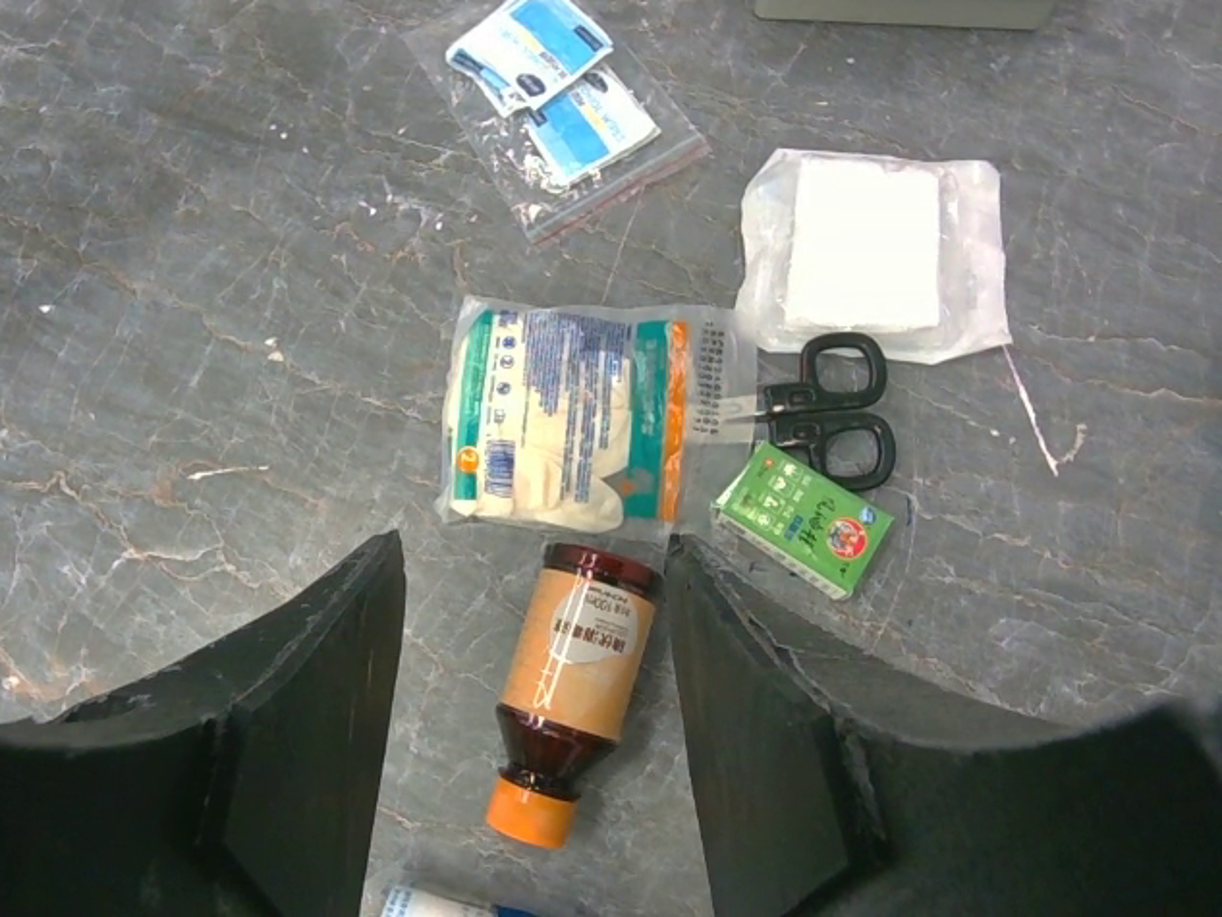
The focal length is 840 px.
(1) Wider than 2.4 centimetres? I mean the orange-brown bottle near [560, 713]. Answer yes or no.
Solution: yes
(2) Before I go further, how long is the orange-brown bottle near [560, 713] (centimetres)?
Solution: 9.8
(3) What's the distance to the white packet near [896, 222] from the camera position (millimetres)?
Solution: 344
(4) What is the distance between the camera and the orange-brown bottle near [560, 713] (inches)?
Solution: 10.8
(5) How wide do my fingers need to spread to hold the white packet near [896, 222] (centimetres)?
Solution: 10.9
